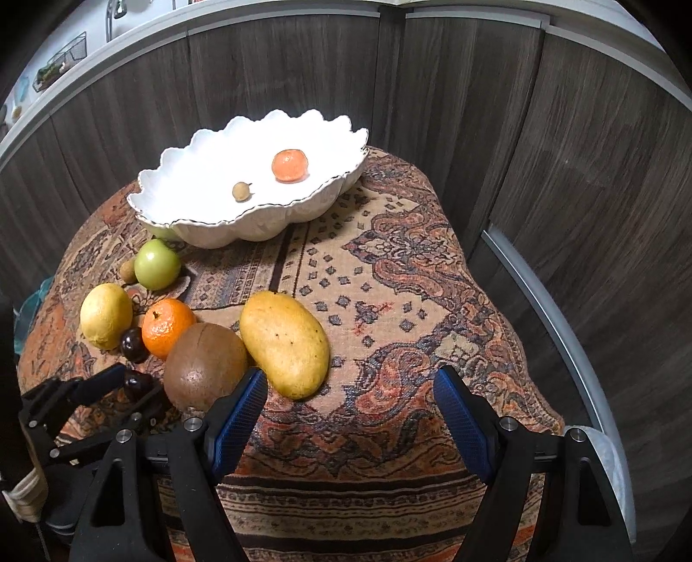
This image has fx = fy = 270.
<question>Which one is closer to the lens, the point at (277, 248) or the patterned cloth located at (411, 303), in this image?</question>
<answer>The patterned cloth located at (411, 303)</answer>
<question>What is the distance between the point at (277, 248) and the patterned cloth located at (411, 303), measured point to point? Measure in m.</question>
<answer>0.133 metres</answer>
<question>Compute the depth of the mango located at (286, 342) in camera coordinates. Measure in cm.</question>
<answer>15.2 centimetres</answer>
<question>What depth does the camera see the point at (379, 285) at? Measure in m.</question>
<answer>0.216 metres</answer>
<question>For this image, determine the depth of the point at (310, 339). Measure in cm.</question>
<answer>15.6 centimetres</answer>
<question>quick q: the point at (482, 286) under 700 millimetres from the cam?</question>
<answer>Yes</answer>
